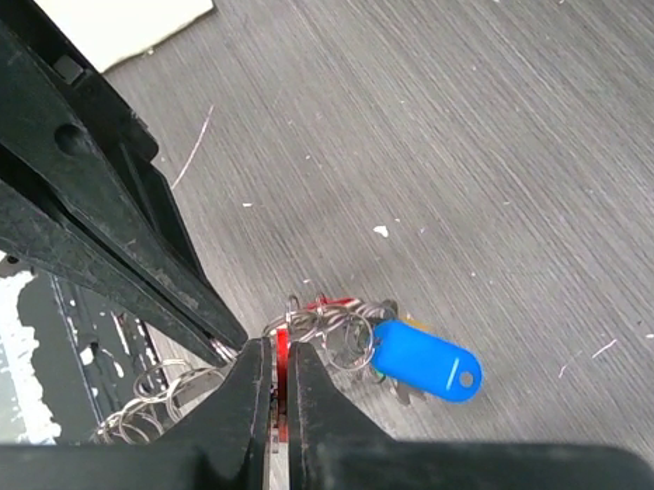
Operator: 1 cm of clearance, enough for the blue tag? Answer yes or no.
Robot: no
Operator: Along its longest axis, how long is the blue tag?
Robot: roughly 4.7 cm
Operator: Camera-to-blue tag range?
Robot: roughly 21.7 cm
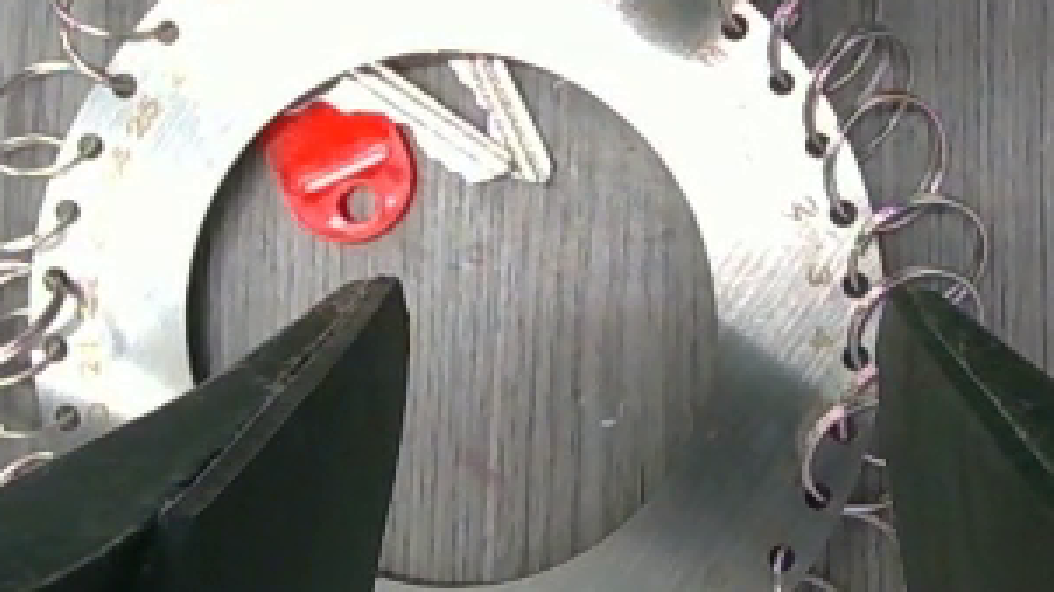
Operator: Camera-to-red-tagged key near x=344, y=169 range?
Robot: roughly 22.8 cm
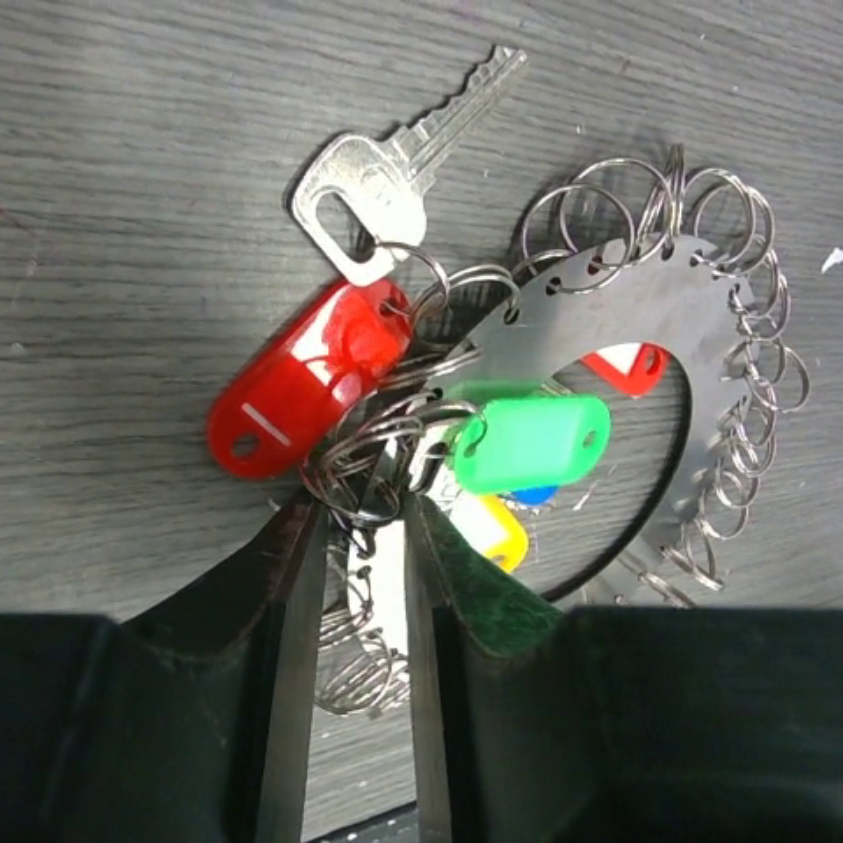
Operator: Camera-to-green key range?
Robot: roughly 15.4 cm
